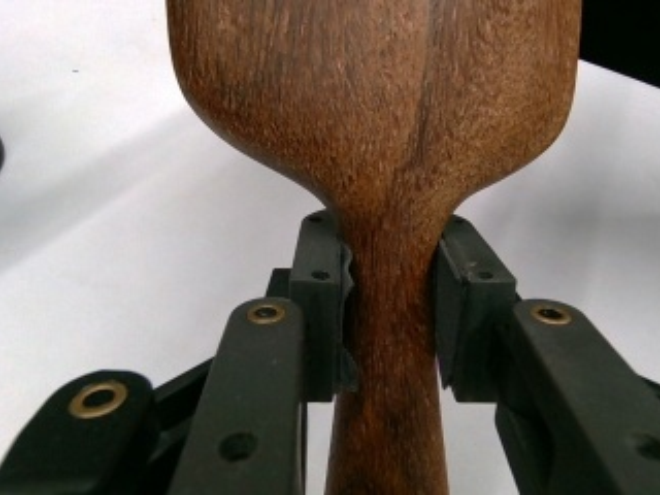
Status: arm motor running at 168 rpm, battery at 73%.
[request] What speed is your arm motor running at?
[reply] My arm motor is running at 168 rpm.
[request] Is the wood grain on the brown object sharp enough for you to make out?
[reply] Yes, clearly visible
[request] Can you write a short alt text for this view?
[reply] A brown wooden object with a wide, flat end and a narrow handle is held over a white surface.
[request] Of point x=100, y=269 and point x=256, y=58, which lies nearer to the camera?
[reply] point x=256, y=58
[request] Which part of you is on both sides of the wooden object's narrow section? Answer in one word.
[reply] Gripper
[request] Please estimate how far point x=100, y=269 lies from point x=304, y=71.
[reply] approximately 14.5cm
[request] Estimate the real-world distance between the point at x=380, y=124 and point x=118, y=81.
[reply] approximately 24.7cm
